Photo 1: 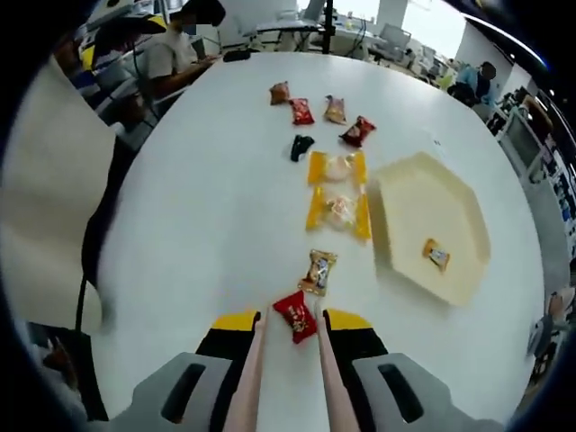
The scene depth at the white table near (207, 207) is 20.9 centimetres.
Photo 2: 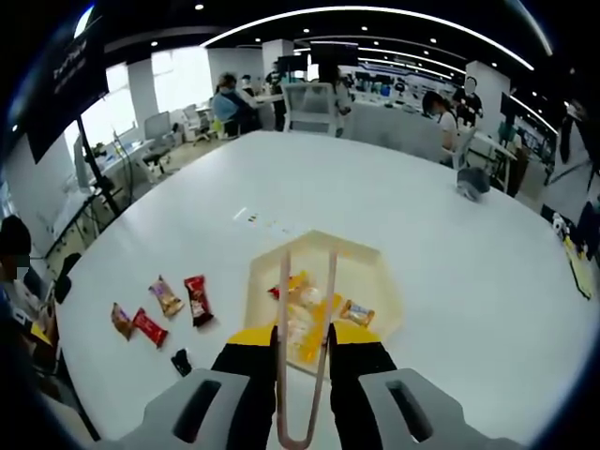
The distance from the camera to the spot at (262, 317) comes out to 24.2 centimetres.
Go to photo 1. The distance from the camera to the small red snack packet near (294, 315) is 15.6 centimetres.
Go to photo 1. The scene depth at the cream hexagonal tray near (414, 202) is 21.4 centimetres.
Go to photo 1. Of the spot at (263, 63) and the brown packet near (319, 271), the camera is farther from the spot at (263, 63).
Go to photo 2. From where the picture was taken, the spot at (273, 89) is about 332.9 centimetres away.
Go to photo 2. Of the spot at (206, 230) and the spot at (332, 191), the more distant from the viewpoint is the spot at (332, 191).
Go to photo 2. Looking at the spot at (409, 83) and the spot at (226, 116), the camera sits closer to the spot at (226, 116).
